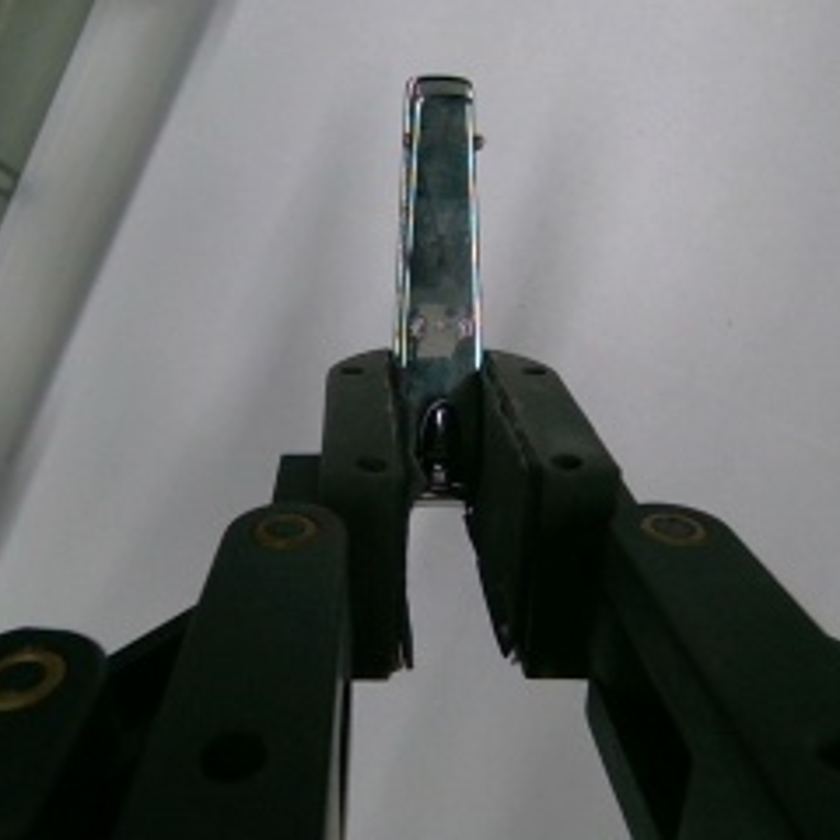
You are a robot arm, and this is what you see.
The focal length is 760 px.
Work out how long the small shiny metal clip is. -> 5.0 centimeters
